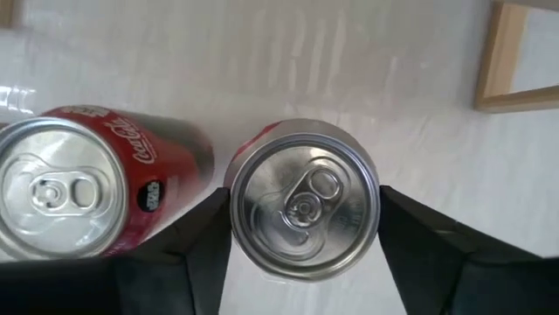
i need the depth for the spot at <38, 107>
A rough figure will do.
21cm

Distance between the spot at <397, 272> and the spot at <41, 134> please
A rough figure will do.
13cm

Which of the spot at <402, 170> or the spot at <397, 272> is the shorter distance from the camera?
the spot at <397, 272>

